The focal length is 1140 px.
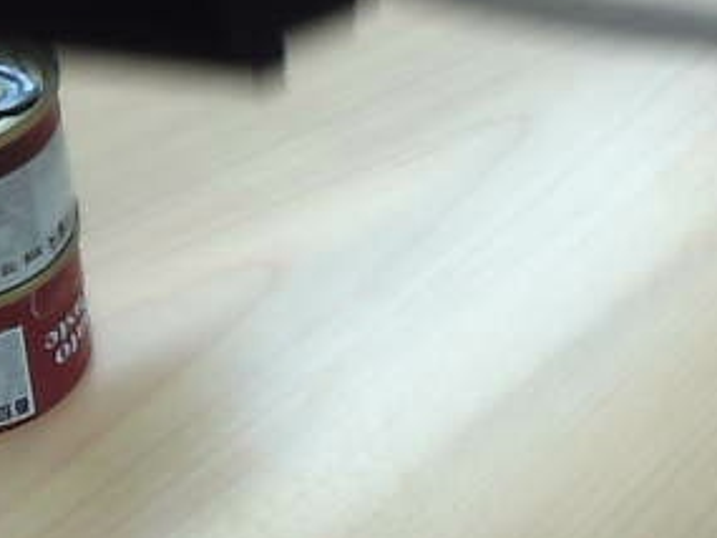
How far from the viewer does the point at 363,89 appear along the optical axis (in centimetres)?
37.1

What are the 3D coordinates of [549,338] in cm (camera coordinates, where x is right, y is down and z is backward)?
(4.8, 1.7, -28.7)

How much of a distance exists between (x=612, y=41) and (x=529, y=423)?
187mm

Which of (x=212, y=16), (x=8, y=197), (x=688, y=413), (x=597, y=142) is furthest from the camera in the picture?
(x=597, y=142)

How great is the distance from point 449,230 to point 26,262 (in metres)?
0.128

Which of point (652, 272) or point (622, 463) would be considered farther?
point (652, 272)

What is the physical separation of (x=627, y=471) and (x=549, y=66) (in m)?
0.175

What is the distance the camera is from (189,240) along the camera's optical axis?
309 millimetres

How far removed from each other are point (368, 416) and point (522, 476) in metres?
0.038

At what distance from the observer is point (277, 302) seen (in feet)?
0.955

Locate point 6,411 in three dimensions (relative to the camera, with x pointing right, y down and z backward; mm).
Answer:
(-77, 31, -247)

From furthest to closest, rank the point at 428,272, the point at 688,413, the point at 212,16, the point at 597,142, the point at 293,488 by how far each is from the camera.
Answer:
the point at 597,142 > the point at 428,272 > the point at 688,413 > the point at 293,488 > the point at 212,16

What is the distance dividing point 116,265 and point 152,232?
1.6 centimetres

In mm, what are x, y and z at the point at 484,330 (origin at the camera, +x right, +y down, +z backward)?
(32, 16, -288)

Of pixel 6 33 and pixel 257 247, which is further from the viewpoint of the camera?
pixel 257 247

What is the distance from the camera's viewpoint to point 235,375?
0.271m

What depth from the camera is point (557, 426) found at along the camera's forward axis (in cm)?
26.4

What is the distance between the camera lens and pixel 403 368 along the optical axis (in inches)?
10.87

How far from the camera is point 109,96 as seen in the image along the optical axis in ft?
1.178

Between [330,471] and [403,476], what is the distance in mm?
16

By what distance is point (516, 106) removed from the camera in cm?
36.8

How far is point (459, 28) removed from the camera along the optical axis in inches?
15.92

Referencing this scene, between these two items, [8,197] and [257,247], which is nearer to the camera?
[8,197]
